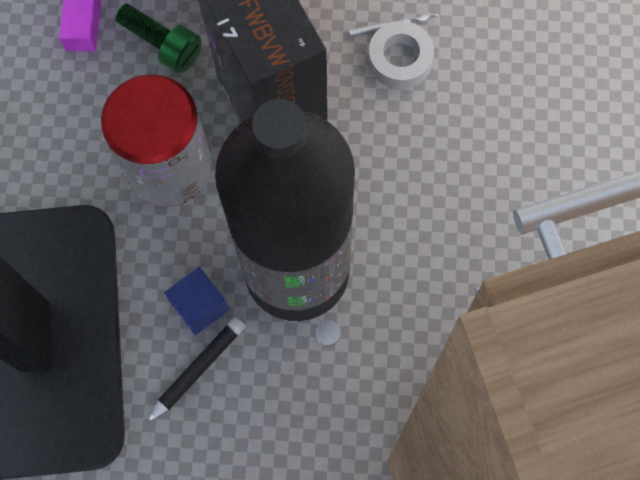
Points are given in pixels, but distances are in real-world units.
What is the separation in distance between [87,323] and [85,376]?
43 mm

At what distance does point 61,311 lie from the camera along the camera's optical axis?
0.889 meters

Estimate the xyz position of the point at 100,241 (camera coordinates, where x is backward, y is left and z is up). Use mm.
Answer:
(-906, 182, -1)

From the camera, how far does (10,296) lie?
2.540ft

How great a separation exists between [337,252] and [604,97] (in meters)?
0.333

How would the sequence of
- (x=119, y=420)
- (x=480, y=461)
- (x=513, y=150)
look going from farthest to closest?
(x=513, y=150) → (x=119, y=420) → (x=480, y=461)

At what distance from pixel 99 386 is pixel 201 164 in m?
0.196

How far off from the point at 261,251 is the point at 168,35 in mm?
299

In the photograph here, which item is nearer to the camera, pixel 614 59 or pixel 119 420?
pixel 119 420

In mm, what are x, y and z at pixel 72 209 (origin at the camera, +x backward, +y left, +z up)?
(-914, 208, 26)

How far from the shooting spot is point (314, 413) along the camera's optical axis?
2.863 feet

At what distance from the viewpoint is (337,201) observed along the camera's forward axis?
0.670m

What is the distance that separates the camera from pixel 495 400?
1.164 ft

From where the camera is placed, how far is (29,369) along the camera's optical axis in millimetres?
868

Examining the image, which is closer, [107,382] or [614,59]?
[107,382]

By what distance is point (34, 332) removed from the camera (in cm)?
83.2

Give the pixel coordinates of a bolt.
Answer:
(169,42)

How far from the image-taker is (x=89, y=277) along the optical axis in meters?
0.897
